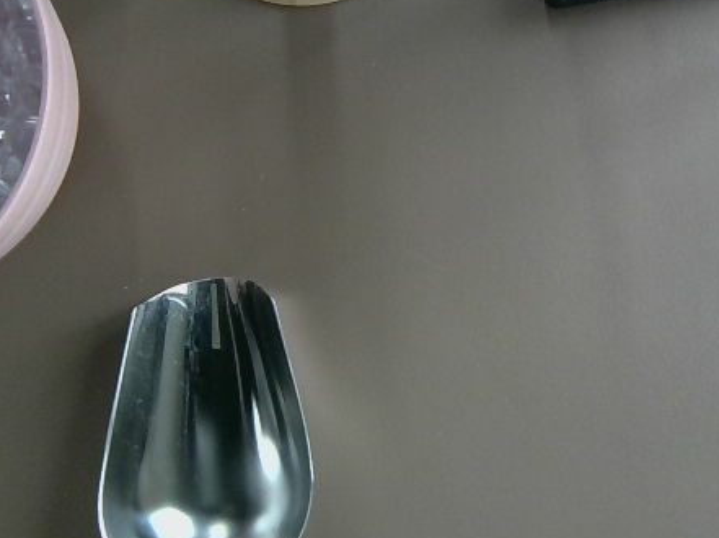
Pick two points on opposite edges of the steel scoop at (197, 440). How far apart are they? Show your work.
Actual size ≈ 9.4 cm
Edges: (106, 440), (307, 440)
Size in the image = 307 - 106 = 201 px
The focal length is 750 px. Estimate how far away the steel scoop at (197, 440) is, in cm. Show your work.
Depth = focal length · actual size / size in the image = 750 · 9.4 / 201 = 35.1 cm
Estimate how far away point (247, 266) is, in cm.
39.4
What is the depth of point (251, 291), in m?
0.377
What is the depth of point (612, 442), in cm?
38.9
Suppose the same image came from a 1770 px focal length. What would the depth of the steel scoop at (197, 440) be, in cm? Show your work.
Depth = focal length · actual size / size in the image = 1770 · 9.4 / 201 = 82.8 cm
